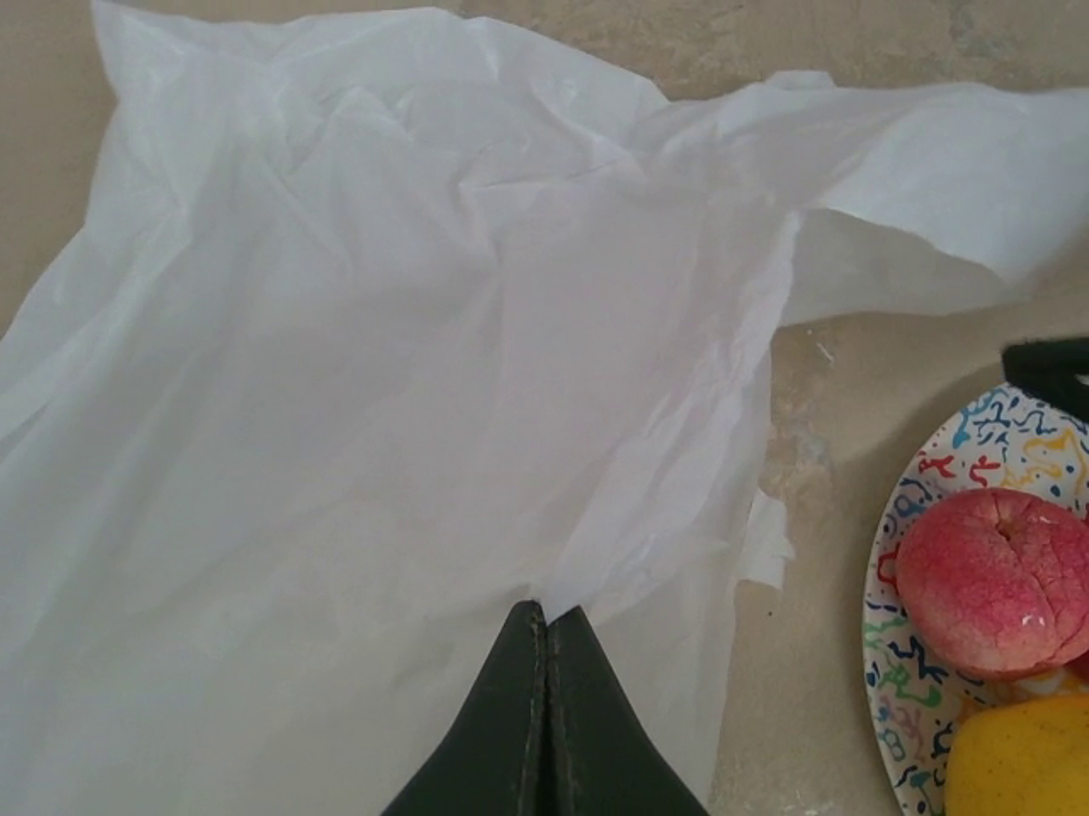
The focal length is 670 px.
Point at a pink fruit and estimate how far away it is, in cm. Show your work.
Location: (992, 565)
Endpoints: (992, 488), (992, 677)
Size in the image = 677 - 488 = 189 px
Real size ≈ 6.1 cm
Distance from the camera = focal length * real size / size in the image = 670 * 6.1 / 189 = 21.6 cm
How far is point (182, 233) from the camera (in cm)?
28.0
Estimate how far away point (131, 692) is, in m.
0.236
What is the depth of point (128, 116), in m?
0.277
